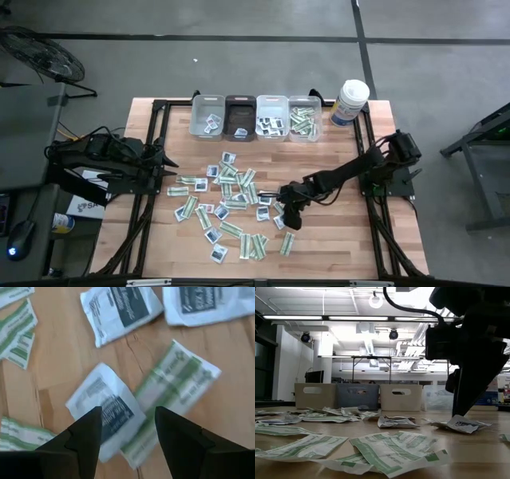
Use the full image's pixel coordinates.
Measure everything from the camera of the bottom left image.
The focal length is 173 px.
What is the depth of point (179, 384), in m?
0.109
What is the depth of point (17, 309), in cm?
17.1
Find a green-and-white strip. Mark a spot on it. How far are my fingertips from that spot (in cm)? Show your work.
Where the fingertips would meet: at (131, 412), depth: about 10.9 cm
Green-and-white strip: at (170, 395), depth: about 11.1 cm
Forward = object depth - fingertip depth = 11.1 - 10.9 = 0.2 cm
Right of the fingertips: about 2.5 cm
Down from the fingertips: about -1.0 cm
Total distance = sqrt(forward^2 + right^2 + down^2) = sqrt(0.2^2 + 2.5^2 + (-1.0)^2) = 2.7 cm
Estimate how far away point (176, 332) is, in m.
0.113
